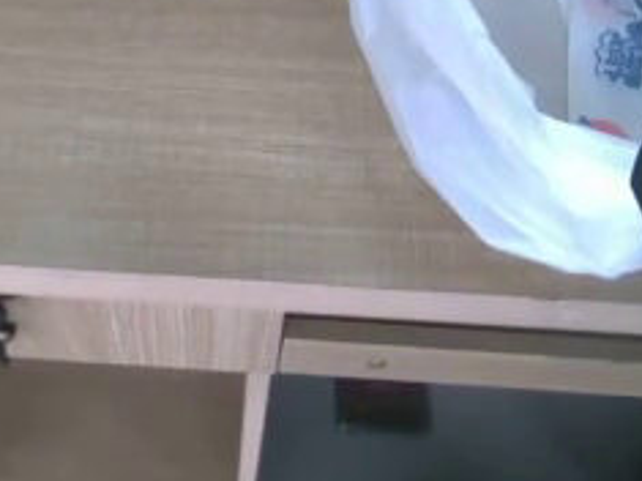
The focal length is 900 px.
closer to camera: the spot at pixel [56, 386] or the spot at pixel [271, 189]?
=> the spot at pixel [271, 189]
Could you estimate how far the spot at pixel [15, 348] is from the camera?
=> around 50.6 centimetres
How far off is the spot at pixel [618, 441] from whoever took this picture?
=> around 114.7 centimetres
How long would a straight line from the spot at pixel [36, 291] to the spot at pixel [618, 441] be?
=> around 91.3 centimetres
The spot at pixel [211, 424] vs the spot at pixel [36, 291]: how much deeper into the scene is the first?
=> around 56.7 centimetres
Give me the depth of the spot at pixel [323, 449].
=> around 109.3 centimetres
